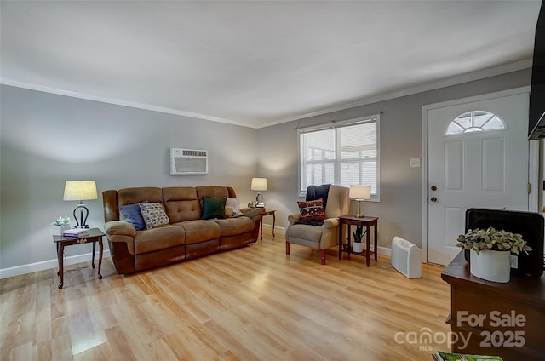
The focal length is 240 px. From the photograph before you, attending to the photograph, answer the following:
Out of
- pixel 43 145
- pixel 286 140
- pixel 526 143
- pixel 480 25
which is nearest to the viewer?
pixel 480 25

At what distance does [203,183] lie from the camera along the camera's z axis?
4727mm

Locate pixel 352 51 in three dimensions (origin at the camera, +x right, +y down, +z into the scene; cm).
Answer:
(77, -125, 234)

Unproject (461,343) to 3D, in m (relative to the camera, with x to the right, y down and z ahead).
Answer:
(0.91, 0.78, 1.16)

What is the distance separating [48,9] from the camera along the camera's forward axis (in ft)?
5.68

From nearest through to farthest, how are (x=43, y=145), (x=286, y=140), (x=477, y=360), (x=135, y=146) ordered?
(x=477, y=360) → (x=43, y=145) → (x=135, y=146) → (x=286, y=140)

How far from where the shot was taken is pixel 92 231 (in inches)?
122

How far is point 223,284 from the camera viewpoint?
2703 millimetres

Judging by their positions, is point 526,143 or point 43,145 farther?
point 43,145

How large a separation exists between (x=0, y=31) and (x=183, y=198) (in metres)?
2.69

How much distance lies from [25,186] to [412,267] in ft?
15.9

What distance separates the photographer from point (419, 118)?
329cm

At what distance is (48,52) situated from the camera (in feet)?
7.52

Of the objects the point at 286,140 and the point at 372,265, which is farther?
the point at 286,140

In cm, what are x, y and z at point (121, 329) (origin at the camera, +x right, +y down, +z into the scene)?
(-121, 118, 193)

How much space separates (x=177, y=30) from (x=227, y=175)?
132 inches

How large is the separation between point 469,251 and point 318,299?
57.8 inches

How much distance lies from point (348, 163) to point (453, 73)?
179 cm

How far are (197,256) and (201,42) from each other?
2.79m

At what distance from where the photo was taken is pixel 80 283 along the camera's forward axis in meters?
2.76

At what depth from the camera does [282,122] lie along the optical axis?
510 centimetres

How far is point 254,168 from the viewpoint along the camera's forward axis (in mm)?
5633

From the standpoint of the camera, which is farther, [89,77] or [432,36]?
[89,77]
